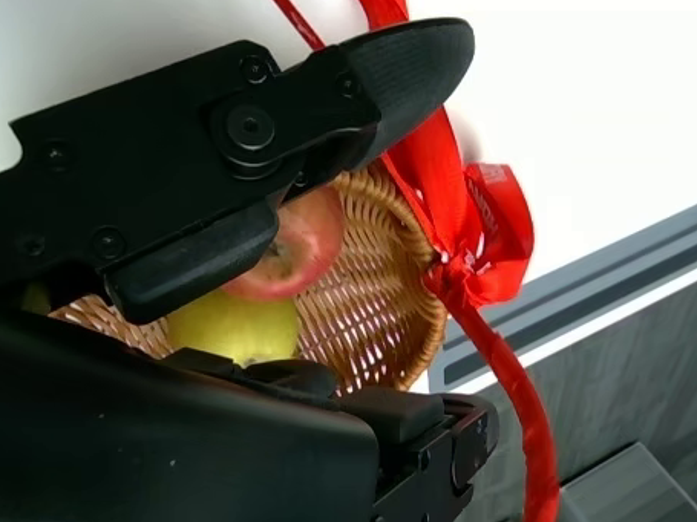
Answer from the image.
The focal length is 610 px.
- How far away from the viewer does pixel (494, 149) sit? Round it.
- about 35 cm
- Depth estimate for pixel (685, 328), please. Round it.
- about 181 cm
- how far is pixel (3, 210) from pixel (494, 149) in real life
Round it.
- about 31 cm
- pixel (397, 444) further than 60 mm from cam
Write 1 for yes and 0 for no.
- 1
